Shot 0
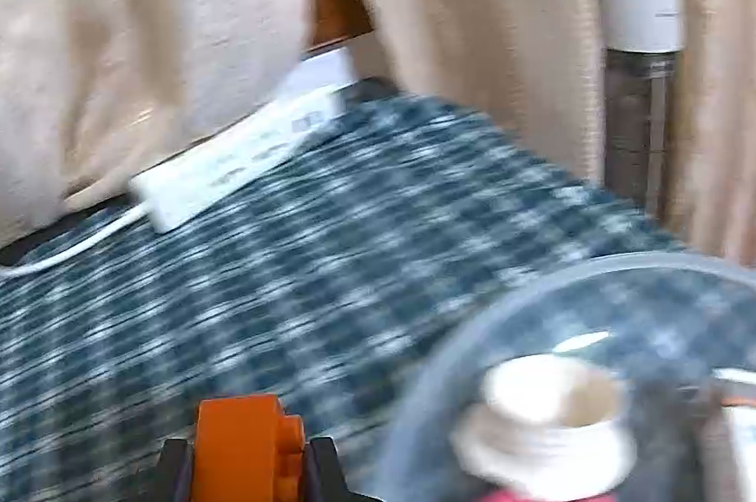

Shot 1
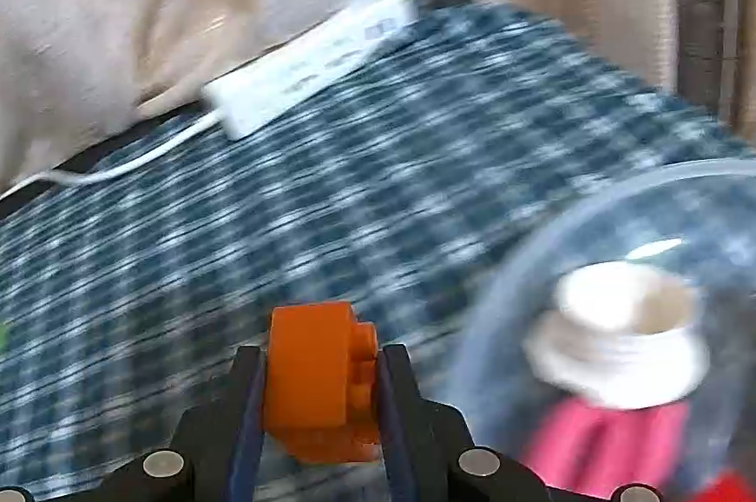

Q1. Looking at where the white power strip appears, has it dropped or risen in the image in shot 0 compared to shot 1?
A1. dropped

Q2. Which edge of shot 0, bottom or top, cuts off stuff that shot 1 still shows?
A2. bottom

